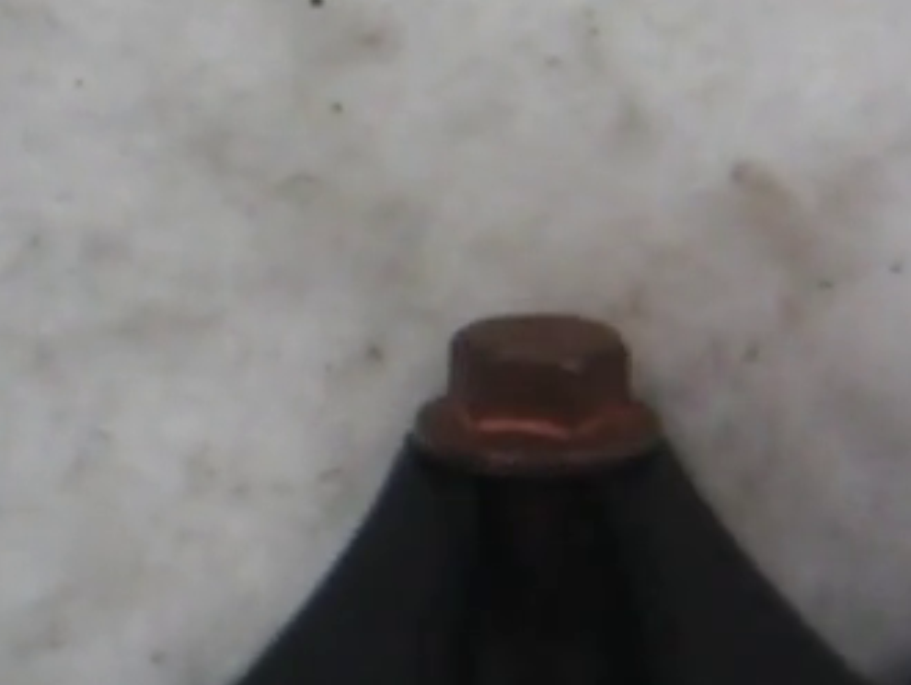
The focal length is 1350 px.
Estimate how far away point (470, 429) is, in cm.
11.2
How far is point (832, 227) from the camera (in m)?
0.124
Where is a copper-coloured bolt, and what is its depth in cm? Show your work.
Pixel: (536, 393)
Edges: (440, 394), (636, 394)
Apparent size = 636 - 440 = 196 px
Real size ≈ 1.7 cm
Depth = focal length * real size / apparent size = 1350 * 1.7 / 196 = 11.7 cm
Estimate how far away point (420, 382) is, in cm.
12.3
